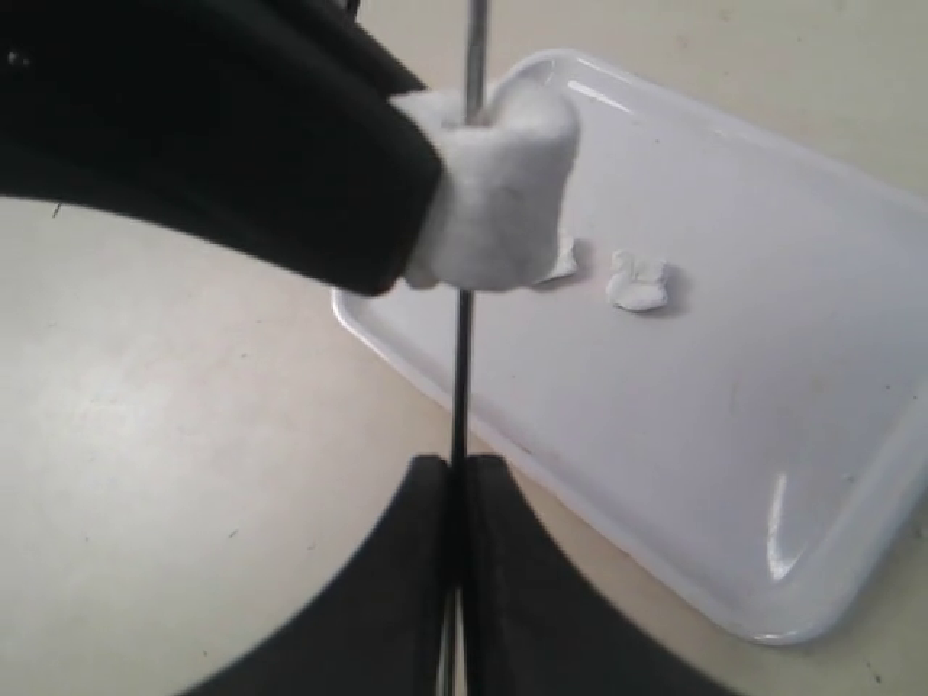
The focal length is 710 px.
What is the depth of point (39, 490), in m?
0.363
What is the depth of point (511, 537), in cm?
9.0
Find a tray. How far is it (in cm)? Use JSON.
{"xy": [814, 437], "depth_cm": 28.3}
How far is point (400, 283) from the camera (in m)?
0.360
